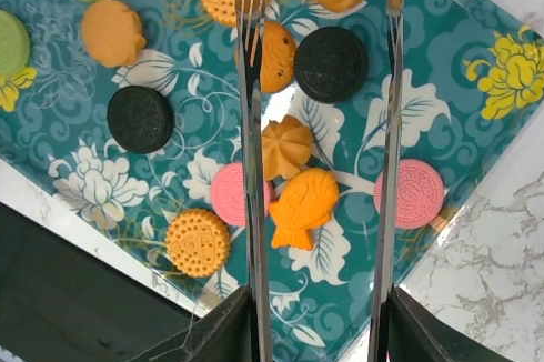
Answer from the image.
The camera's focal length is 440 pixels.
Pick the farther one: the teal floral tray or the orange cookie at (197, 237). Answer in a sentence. When the teal floral tray and the orange cookie at (197, 237) are compared by camera distance, the farther is the orange cookie.
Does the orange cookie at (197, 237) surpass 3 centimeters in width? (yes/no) yes
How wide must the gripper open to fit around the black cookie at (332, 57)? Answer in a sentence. For the black cookie at (332, 57), the width is 4.5 centimeters.
